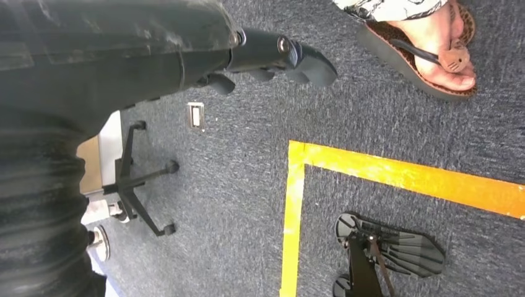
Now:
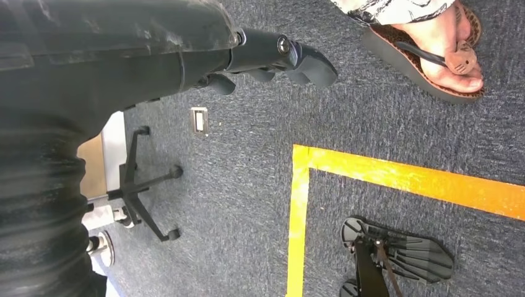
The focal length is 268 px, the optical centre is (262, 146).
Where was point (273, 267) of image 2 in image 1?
[268, 262]
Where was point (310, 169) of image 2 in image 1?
[305, 165]
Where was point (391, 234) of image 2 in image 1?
[384, 229]
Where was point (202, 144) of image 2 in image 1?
[198, 139]
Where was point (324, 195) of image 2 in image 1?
[319, 191]
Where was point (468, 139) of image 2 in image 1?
[461, 137]
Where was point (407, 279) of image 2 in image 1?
[398, 274]
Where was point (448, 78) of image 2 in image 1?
[441, 76]
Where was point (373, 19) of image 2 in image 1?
[368, 15]
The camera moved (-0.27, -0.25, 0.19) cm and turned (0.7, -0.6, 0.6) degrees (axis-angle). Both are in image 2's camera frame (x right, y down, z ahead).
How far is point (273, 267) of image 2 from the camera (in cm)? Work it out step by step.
Same point in image 1: (268, 262)
Lens distortion: small
Corrected for the turn = (268, 262) rotated by (-0.7, 0.6, -0.6) degrees = (272, 266)
Parallax in x = 272 − 273 = -1 px, too small to triangulate
Depth ≈ 69.7 cm
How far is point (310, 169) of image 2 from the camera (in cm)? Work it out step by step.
Same point in image 1: (305, 165)
Lens distortion: small
Corrected for the turn = (305, 165) rotated by (-0.7, 0.6, -0.6) degrees = (308, 168)
Parallax in x = 308 − 310 = -2 px, too small to triangulate
Depth ≈ 58.0 cm
